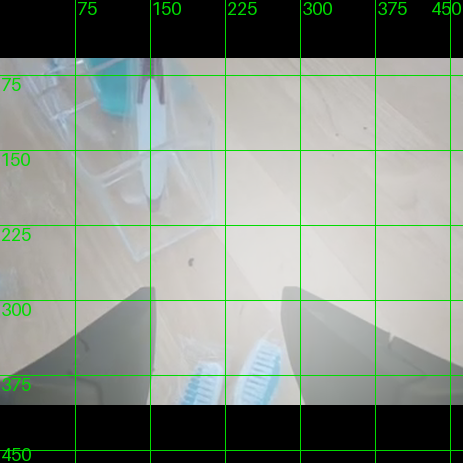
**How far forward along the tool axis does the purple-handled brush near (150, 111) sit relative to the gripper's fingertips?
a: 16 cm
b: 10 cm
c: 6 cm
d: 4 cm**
b

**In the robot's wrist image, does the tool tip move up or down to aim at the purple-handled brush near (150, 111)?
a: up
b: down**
a

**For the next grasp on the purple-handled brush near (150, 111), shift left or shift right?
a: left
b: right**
a

